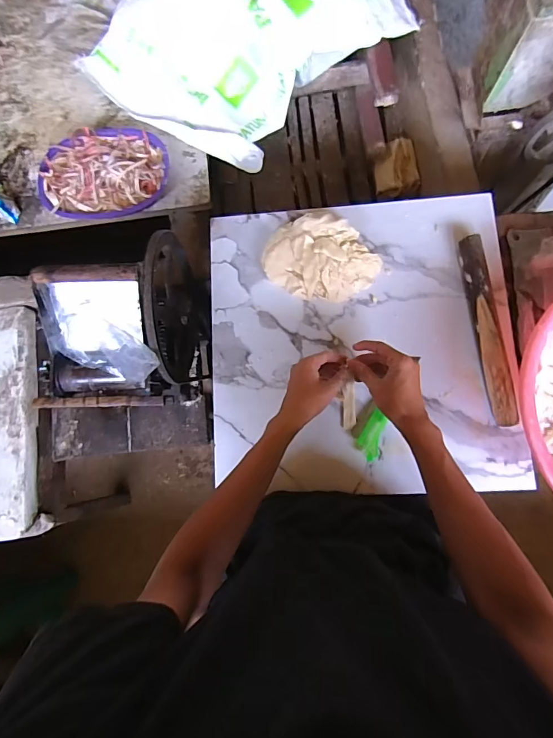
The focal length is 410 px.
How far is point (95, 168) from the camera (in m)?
0.88
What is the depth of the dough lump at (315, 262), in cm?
67.6
